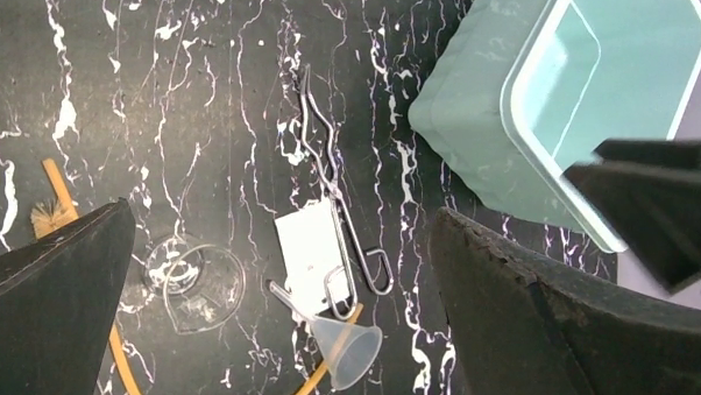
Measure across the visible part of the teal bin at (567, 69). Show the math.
Real span ~ 23.5 cm
Edges: (472, 6), (687, 98)
Span in pixels = sqrt((687 - 472)**2 + (98 - 6)**2) = 234 px
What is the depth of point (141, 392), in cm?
38.2
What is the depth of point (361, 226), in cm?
48.4
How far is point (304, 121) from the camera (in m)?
0.45
